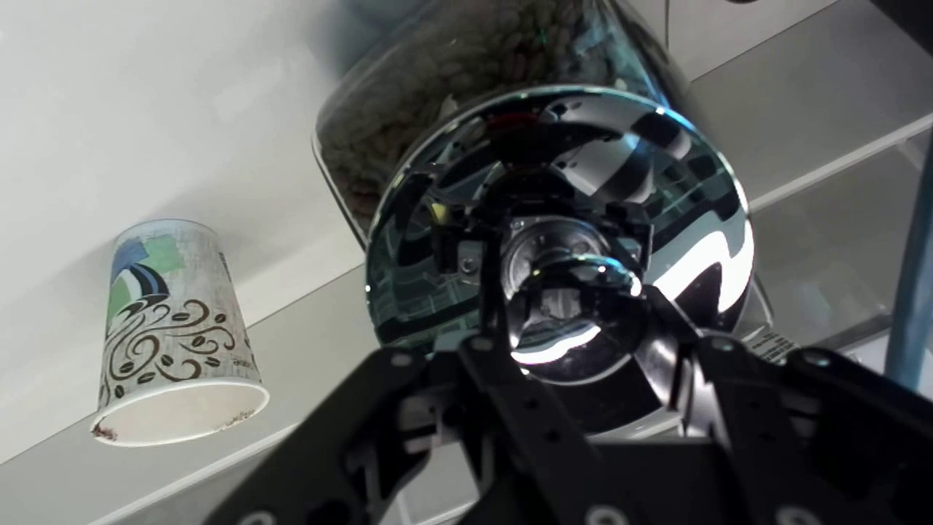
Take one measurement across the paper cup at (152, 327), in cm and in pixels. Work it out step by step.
True span: about 13.1 cm
Edges: (122, 233), (188, 440)
Span in the image = sqrt((188 - 122)^2 + (440 - 233)^2) = 217 px
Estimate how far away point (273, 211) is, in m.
0.349
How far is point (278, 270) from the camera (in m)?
0.411
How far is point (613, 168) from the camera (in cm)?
17.4
